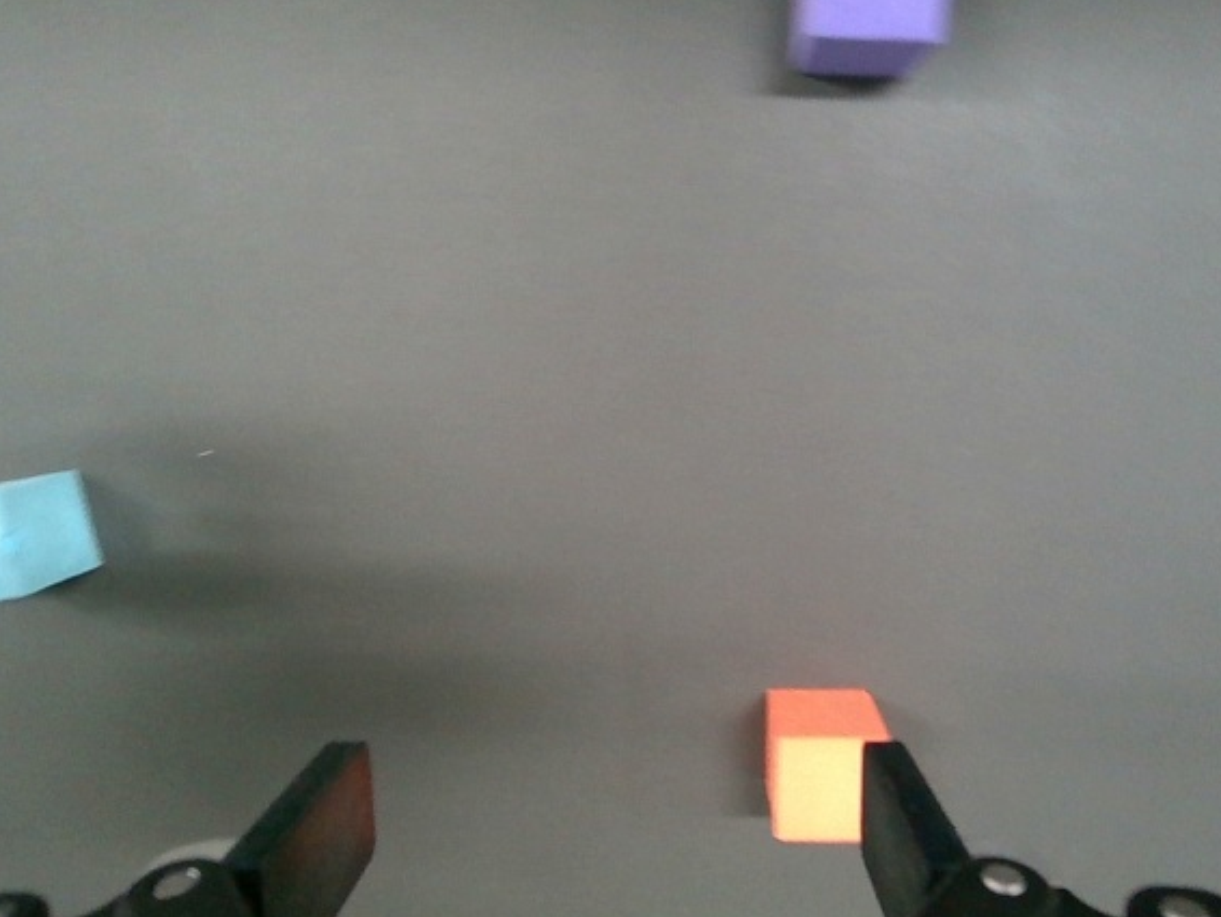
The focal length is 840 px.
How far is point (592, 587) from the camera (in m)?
0.504
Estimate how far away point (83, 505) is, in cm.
51.0
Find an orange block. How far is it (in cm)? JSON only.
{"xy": [822, 767], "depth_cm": 45.6}
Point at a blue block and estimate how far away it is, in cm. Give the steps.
Pixel: (26, 540)
Opposite edges: (9, 483), (34, 594)
Apparent span = √((34 − 9)² + (594 − 483)²) = 114 px
Actual span ≈ 6.4 cm
Distance from the camera = focal length × actual span / apparent span = 840 × 6.4 / 114 = 47.2 cm
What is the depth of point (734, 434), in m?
0.484
